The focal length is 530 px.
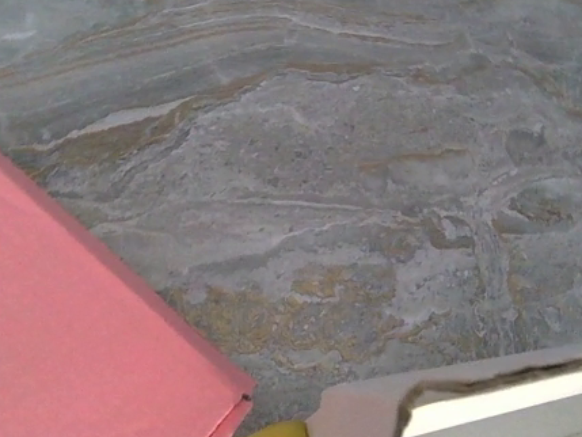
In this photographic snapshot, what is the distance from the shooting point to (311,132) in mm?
261

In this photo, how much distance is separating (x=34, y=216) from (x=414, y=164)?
0.580 ft

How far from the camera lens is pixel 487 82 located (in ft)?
1.012

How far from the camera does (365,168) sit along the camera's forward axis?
0.860 ft

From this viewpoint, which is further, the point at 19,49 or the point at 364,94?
the point at 364,94

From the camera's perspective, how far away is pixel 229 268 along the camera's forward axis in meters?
0.224

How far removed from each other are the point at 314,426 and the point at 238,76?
0.211 m

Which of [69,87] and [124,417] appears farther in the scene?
[69,87]

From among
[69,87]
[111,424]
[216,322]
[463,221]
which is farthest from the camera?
[463,221]

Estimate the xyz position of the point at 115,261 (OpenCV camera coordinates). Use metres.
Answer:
(-0.065, 0.016, 0.199)

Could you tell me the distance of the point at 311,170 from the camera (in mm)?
253

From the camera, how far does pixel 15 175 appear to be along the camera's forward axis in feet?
0.634

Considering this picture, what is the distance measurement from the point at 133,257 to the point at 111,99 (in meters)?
0.073

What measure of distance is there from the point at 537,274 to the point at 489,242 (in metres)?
0.031

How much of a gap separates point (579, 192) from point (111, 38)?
258 millimetres

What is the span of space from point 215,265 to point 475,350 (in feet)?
0.412

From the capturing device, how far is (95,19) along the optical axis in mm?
252

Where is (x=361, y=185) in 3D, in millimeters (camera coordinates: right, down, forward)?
(34, -16, 258)

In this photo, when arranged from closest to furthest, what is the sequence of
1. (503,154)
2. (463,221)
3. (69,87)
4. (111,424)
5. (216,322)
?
1. (111,424)
2. (216,322)
3. (69,87)
4. (463,221)
5. (503,154)

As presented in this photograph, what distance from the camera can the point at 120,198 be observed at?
0.222 meters

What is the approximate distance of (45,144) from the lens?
222 millimetres

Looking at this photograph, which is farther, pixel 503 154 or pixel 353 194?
pixel 503 154

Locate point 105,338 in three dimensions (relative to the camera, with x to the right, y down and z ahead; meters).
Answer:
(-0.060, 0.039, 0.170)
